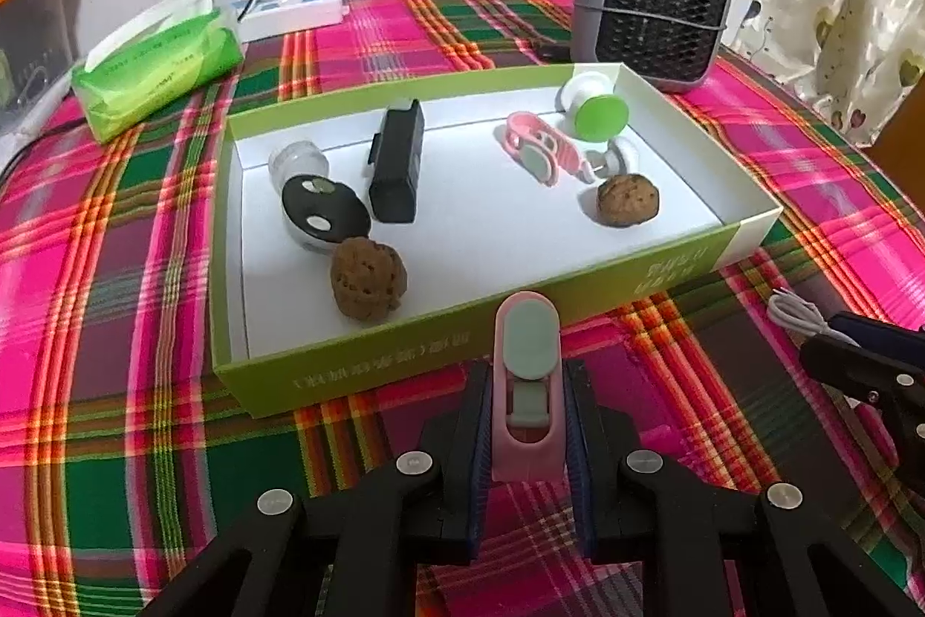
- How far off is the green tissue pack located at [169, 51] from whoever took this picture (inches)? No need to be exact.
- 9in.
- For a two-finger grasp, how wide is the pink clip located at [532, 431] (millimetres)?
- 17mm.
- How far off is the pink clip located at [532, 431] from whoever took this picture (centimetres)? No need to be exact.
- 10cm.
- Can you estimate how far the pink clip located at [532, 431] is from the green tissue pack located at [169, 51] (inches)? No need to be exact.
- 14in.
